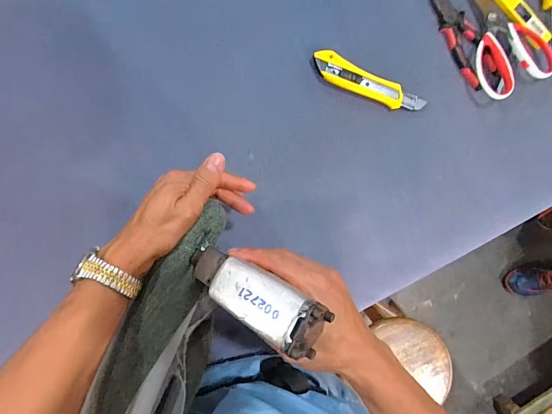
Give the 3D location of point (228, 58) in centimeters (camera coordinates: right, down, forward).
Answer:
(-6.5, -20.4, 49.7)

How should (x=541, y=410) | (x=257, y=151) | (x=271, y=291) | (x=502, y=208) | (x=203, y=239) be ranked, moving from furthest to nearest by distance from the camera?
1. (x=541, y=410)
2. (x=502, y=208)
3. (x=257, y=151)
4. (x=203, y=239)
5. (x=271, y=291)

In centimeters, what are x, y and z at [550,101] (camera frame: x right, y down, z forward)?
(42.3, -16.2, 55.9)

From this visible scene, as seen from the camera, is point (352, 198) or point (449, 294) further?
point (449, 294)

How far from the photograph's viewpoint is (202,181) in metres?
0.337

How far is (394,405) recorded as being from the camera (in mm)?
301

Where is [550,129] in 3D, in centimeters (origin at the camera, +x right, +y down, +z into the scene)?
(42.5, -11.9, 56.1)

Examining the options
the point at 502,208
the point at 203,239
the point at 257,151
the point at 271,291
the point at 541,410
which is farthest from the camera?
the point at 541,410

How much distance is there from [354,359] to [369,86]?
0.372m

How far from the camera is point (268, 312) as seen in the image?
0.866 feet

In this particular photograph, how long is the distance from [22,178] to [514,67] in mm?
718

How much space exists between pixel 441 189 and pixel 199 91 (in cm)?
39.0

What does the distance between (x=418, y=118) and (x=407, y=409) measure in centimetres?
39.3

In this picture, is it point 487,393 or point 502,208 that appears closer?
point 502,208

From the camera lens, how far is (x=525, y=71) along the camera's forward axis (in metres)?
0.537

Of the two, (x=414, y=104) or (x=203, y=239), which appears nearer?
(x=203, y=239)

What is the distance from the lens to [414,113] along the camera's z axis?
0.533 meters

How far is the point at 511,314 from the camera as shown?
1386mm

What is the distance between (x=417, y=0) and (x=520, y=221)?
388mm

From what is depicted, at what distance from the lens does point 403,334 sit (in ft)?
2.889

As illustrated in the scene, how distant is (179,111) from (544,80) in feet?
1.785

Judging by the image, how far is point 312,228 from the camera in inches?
20.79

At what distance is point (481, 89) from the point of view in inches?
20.98
